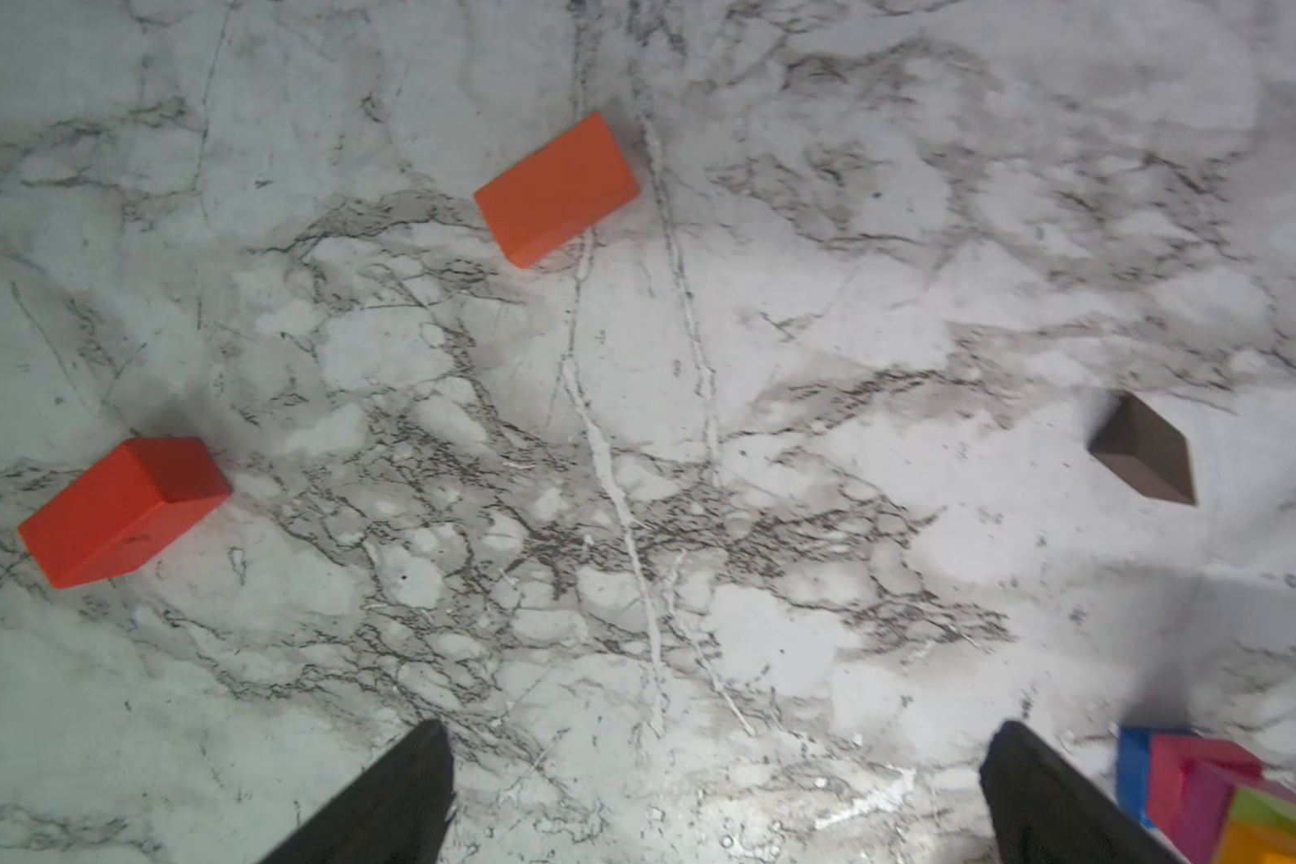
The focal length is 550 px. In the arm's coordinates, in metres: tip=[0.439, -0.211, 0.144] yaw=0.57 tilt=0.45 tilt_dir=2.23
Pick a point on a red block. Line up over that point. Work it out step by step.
Red block: at (154, 485)
Where the gripper would land: (724, 560)
Gap right in the image ≈ -0.226 m
Gap up in the image ≈ 0.032 m
Image right, in the arm's axes = (cos(yaw), sin(yaw)) = (cos(0.57), sin(0.57)) = (0.842, 0.540)
Image up, in the arm's axes = (-sin(yaw), cos(yaw)) = (-0.540, 0.842)
Move = gap right * image right + gap up * image up = -0.226 * (0.842, 0.540) + 0.032 * (-0.540, 0.842) = (-0.208, -0.095) m
New position = tip + move = (0.439, -0.211) + (-0.208, -0.095) = (0.231, -0.306) m
Length of the move = sqrt((-0.208)^2 + (-0.095)^2) = 0.229 m
Lined up before moving (within 0.02 m)? 0.229 >= 0.02, so no
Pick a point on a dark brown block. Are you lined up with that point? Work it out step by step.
Dark brown block: at (1138, 441)
Where the gripper would land: (724, 560)
Gap right in the image ≈ 0.152 m
Gap up in the image ≈ 0.048 m
Image right, in the arm's axes = (cos(yaw), sin(yaw)) = (cos(0.57), sin(0.57)) = (0.842, 0.540)
Image up, in the arm's axes = (-sin(yaw), cos(yaw)) = (-0.540, 0.842)
Move = gap right * image right + gap up * image up = 0.152 * (0.842, 0.540) + 0.048 * (-0.540, 0.842) = (0.102, 0.122) m
New position = tip + move = (0.439, -0.211) + (0.102, 0.122) = (0.541, -0.089) m
Length of the move = sqrt(0.102^2 + 0.122^2) = 0.159 m
Lined up (within 0.02 m)? 0.159 >= 0.02, so no
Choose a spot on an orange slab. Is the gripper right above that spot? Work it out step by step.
Orange slab: at (570, 185)
Where the gripper would land: (724, 560)
Gap right in the image ≈ -0.061 m
Gap up in the image ≈ 0.142 m
Image right, in the arm's axes = (cos(yaw), sin(yaw)) = (cos(0.57), sin(0.57)) = (0.842, 0.540)
Image up, in the arm's axes = (-sin(yaw), cos(yaw)) = (-0.540, 0.842)
Move = gap right * image right + gap up * image up = -0.061 * (0.842, 0.540) + 0.142 * (-0.540, 0.842) = (-0.128, 0.087) m
New position = tip + move = (0.439, -0.211) + (-0.128, 0.087) = (0.311, -0.124) m
Length of the move = sqrt((-0.128)^2 + 0.087^2) = 0.155 m
Lined up (within 0.02 m)? 0.155 >= 0.02, so no
